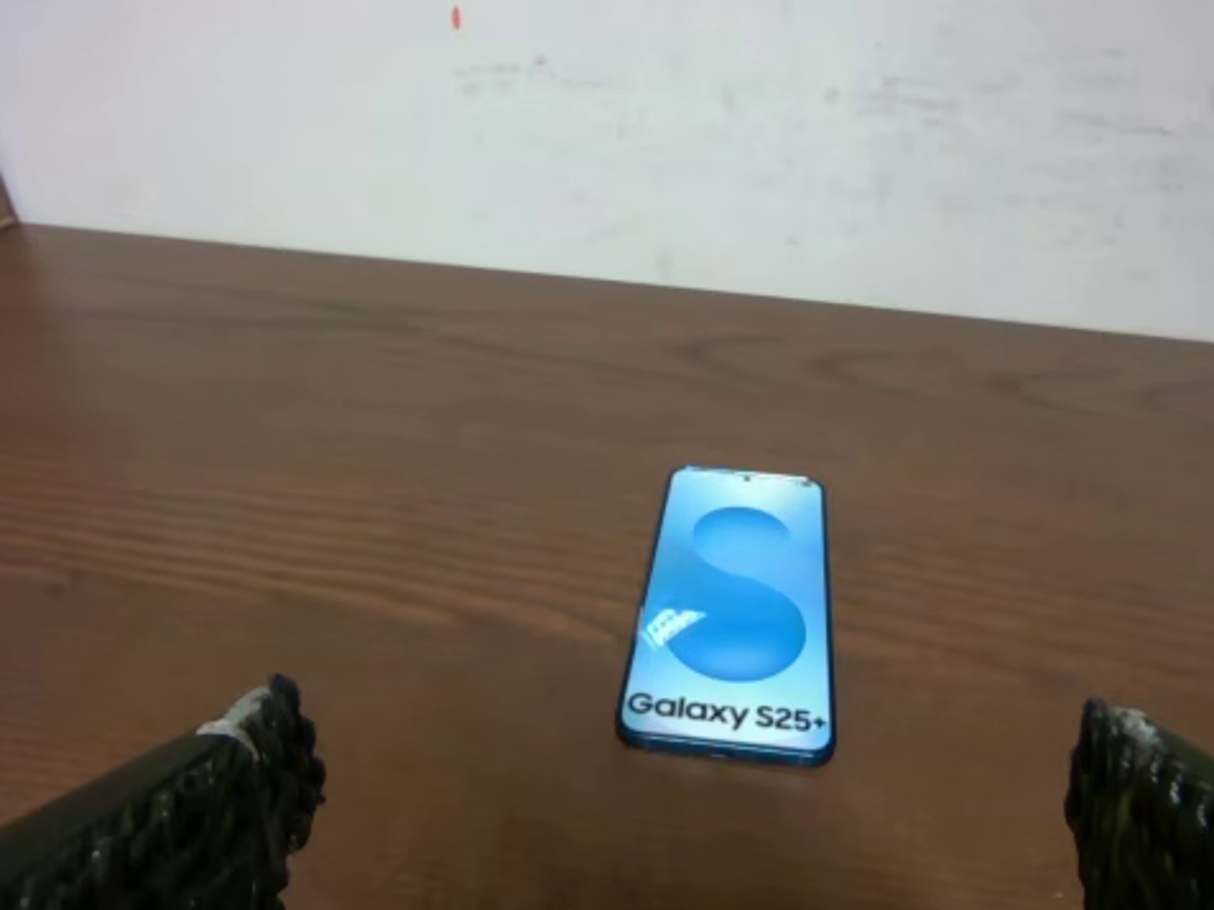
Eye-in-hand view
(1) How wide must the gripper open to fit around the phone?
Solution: 0.075m
